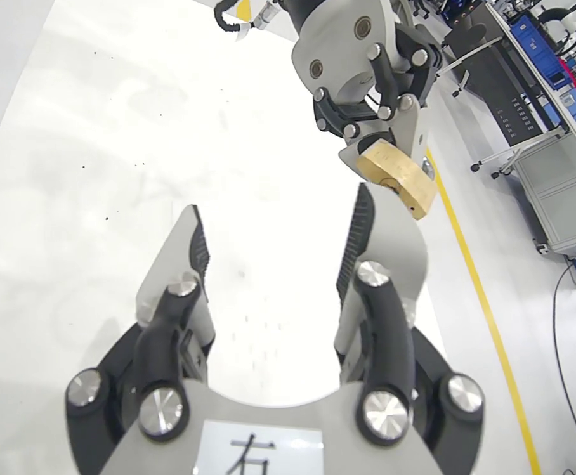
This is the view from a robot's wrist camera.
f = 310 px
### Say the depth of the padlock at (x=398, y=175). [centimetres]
The padlock at (x=398, y=175) sits about 16.6 cm away.

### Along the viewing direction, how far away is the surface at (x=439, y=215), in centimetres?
201.1 cm from the camera.

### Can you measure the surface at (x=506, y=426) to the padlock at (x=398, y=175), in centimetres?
About 206.0 cm.

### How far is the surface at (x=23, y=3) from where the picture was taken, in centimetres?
Roughly 105.8 cm.

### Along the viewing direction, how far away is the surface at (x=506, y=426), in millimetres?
It's about 1618 mm away.

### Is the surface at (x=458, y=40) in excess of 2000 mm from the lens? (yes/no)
Yes.

